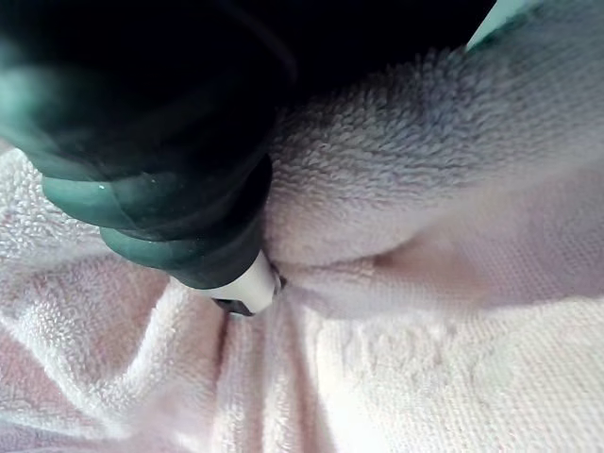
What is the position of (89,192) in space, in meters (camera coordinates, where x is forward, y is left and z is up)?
(0.053, 0.038, 0.008)

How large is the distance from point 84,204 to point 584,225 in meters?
0.146

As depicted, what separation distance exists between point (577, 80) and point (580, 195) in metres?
0.047

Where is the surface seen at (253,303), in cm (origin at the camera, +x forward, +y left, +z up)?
(8.0, 1.1, -1.8)

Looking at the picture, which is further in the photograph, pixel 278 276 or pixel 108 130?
pixel 278 276

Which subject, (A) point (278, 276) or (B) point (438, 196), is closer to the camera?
(B) point (438, 196)

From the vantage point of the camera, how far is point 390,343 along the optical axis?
10.2cm

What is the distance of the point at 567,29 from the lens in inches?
2.52

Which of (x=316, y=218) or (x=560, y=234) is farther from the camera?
(x=560, y=234)

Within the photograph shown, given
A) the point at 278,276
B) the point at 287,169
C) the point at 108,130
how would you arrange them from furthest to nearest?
the point at 278,276, the point at 287,169, the point at 108,130

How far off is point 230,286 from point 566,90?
0.310ft

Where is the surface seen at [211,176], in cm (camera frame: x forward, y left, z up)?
(5.4, 1.5, 1.2)

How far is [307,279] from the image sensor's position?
9.0cm

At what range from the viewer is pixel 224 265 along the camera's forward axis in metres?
0.064

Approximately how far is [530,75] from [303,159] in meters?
0.058

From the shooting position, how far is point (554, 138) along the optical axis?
7.1 cm

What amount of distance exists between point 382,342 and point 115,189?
0.094 metres

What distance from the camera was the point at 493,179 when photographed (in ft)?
0.236

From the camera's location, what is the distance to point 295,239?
0.074 metres

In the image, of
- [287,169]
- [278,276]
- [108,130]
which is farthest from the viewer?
[278,276]

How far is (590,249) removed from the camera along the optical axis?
96 mm

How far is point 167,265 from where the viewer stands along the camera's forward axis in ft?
0.202
